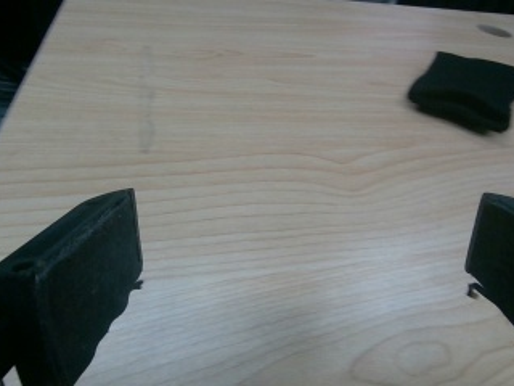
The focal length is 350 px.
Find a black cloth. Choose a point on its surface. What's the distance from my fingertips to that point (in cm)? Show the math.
Where the fingertips would meet: pixel (301, 216), depth ~ 11.4 cm
Black cloth: pixel (466, 90), depth ~ 27.7 cm
Ahead = object depth - fingertip depth = 27.7 - 11.4 = 16.3 cm
Right of the fingertips ~ 14.6 cm
Down from the fingertips ~ -8.9 cm
Straight-line distance = sqrt(ahead**2 + right**2 + down**2) = sqrt(16.3**2 + 14.6**2 + (-8.9)**2) = 23.6 cm
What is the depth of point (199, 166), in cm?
20.5
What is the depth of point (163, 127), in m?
0.227
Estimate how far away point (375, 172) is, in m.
0.222
